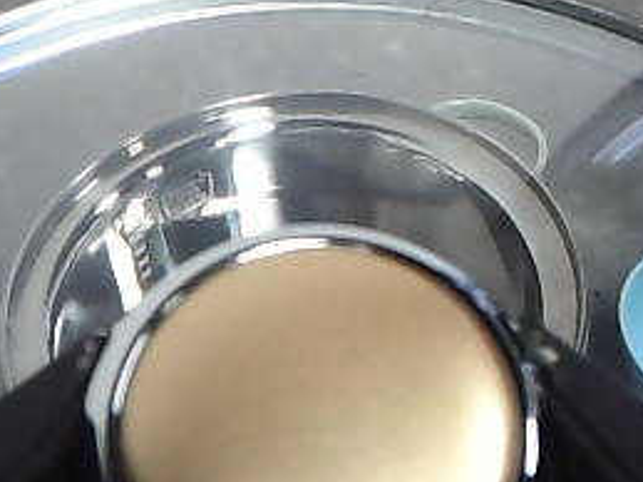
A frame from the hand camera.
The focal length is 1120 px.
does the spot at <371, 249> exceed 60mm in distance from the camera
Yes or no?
yes
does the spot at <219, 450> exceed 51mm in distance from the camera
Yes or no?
yes
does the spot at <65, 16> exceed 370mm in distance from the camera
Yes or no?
no
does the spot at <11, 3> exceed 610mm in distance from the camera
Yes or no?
yes
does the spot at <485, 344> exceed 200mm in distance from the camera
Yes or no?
no
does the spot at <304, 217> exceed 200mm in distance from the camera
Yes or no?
yes
